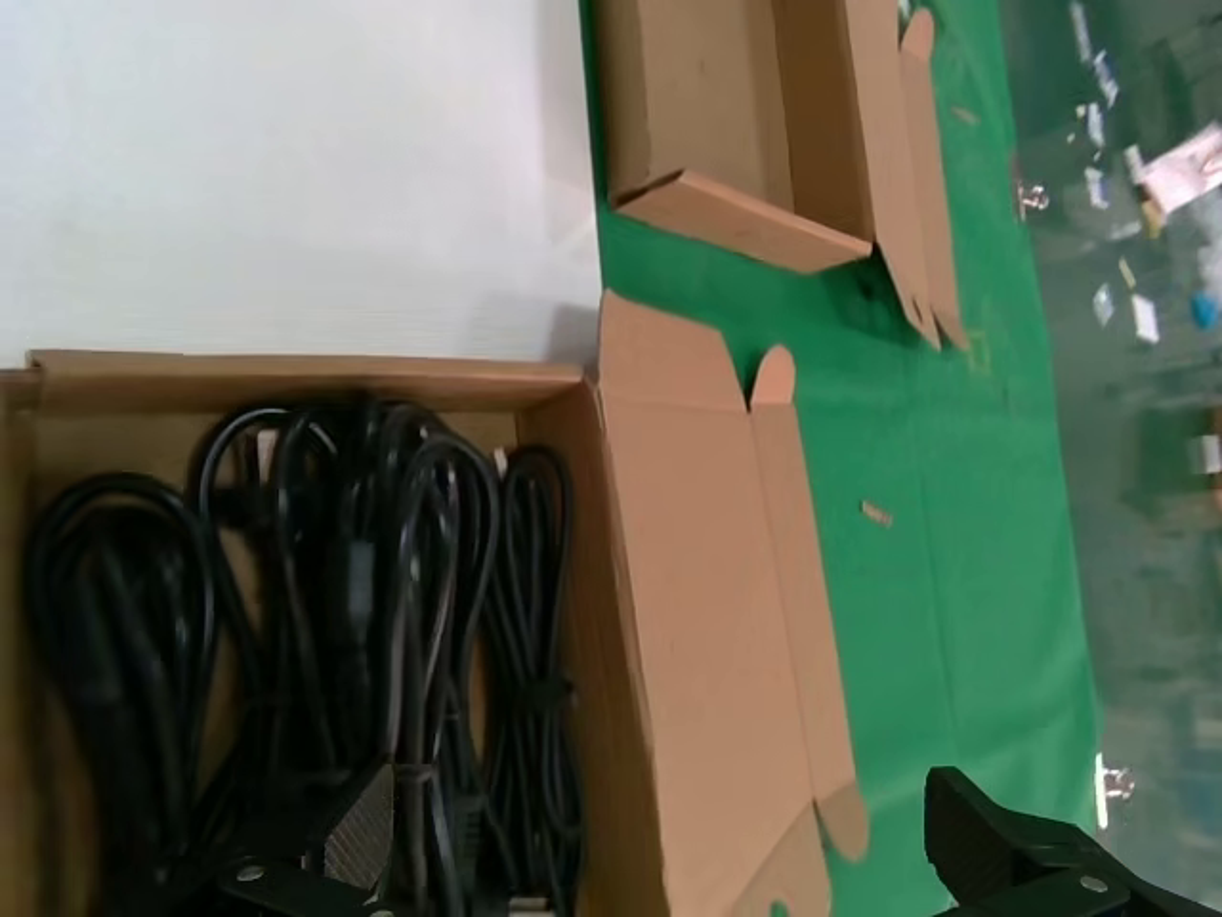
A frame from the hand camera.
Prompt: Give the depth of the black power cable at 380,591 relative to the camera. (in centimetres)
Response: 21.7

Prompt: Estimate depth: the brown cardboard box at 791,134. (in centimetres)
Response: 51.9

